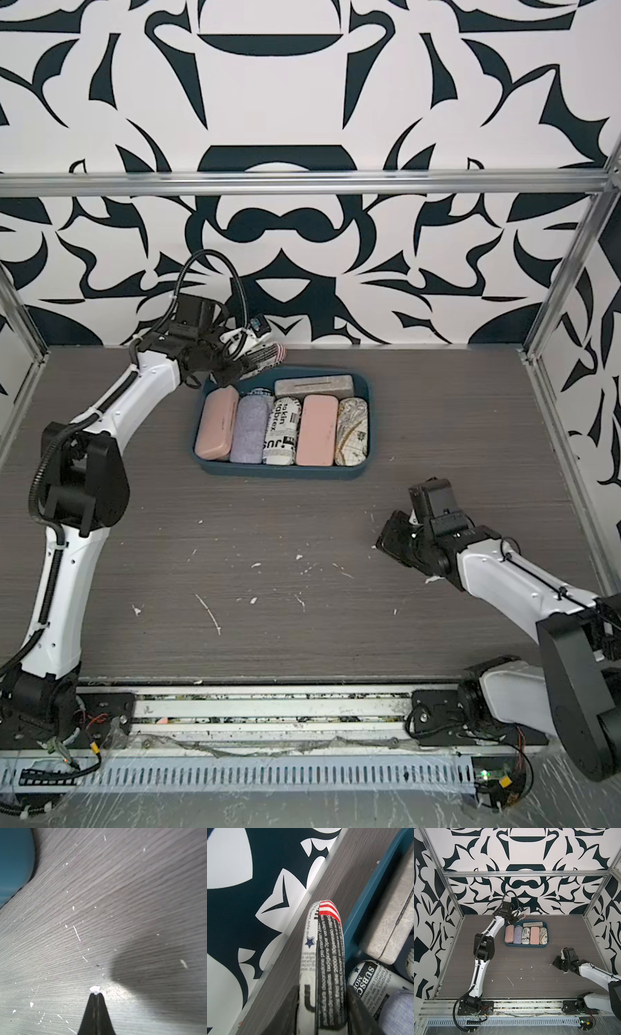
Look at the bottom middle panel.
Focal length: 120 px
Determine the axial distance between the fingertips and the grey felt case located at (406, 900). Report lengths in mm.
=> 60 mm
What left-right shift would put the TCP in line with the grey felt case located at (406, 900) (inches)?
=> 3.6 in right
